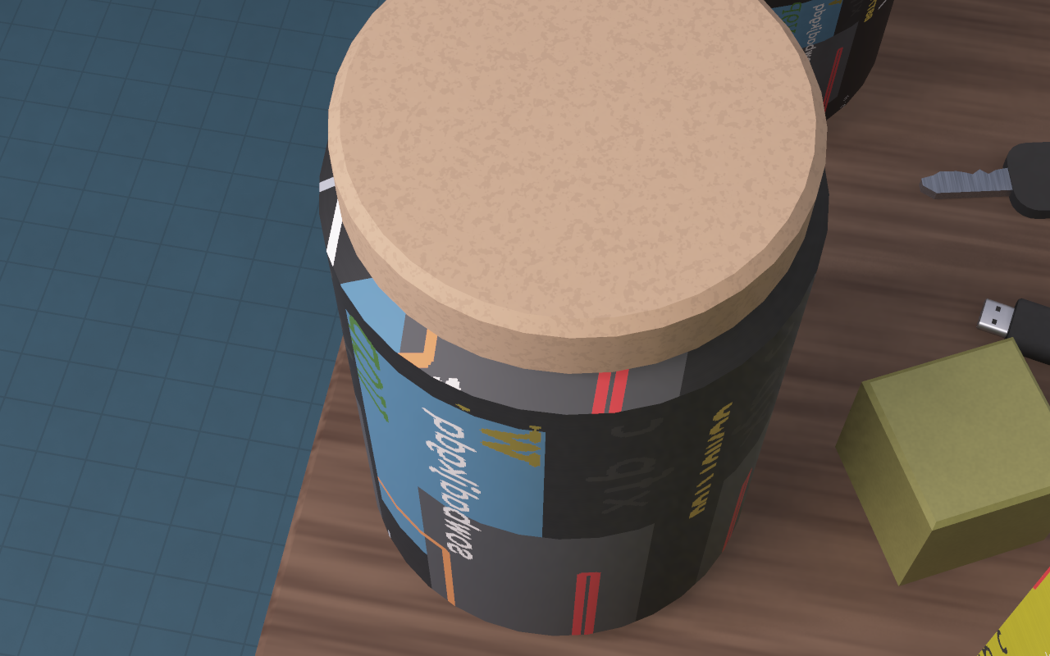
the jar near (570, 286) camera depth ... 0.230 m
the cube near (951, 459) z distance from camera ... 0.324 m
estimated 3D distance, the jar near (570, 286) to the cube near (951, 459) ... 0.126 m
Euclidean the point at (314, 177)–the point at (429, 2) ... 0.894 m
depth difference (the point at (314, 177) farther than the point at (399, 494)) ... 0.830 m
the plug near (1020, 325) camera distance ... 0.370 m
the point at (207, 573) camera depth ... 0.997 m
depth to the point at (354, 451) ... 0.362 m
